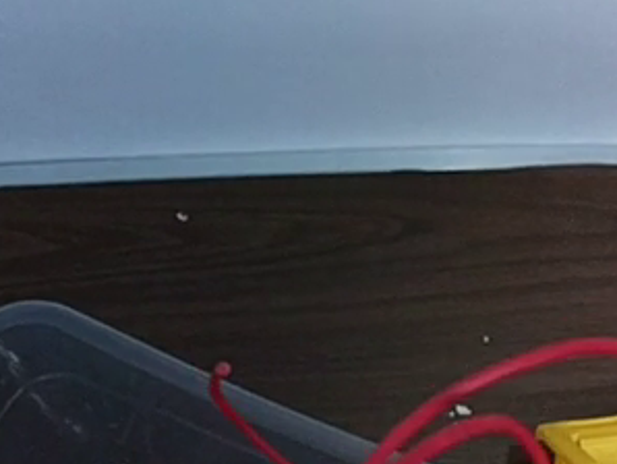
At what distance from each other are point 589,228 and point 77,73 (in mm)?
357

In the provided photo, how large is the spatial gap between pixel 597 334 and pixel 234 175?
0.259 metres

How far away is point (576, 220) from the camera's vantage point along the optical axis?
0.445m

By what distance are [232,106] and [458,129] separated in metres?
0.161

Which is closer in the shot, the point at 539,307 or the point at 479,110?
the point at 539,307

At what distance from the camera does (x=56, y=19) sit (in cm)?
40.4

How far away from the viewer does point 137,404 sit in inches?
10.58

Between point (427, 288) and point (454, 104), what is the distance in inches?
5.43

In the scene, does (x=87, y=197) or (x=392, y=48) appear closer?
(x=392, y=48)

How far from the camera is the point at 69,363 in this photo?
26.8 centimetres

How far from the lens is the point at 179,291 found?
1.373 feet

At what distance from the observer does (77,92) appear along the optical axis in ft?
1.485

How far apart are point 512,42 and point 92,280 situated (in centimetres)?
30.9

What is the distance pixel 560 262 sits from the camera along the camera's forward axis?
1.391ft

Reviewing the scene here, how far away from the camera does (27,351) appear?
26.5cm

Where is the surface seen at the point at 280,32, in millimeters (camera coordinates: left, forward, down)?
(19, 420, -123)

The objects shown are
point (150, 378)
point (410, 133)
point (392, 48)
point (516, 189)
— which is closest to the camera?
point (150, 378)

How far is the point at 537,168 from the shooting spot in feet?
1.549

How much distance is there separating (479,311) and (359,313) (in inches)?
2.83

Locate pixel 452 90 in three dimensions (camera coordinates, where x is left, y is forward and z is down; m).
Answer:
(-0.097, 0.460, -0.097)

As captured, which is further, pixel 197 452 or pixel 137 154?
pixel 137 154

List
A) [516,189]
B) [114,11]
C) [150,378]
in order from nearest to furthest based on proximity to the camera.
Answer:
1. [150,378]
2. [114,11]
3. [516,189]

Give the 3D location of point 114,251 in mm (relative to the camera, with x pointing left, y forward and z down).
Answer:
(125, 438, 13)
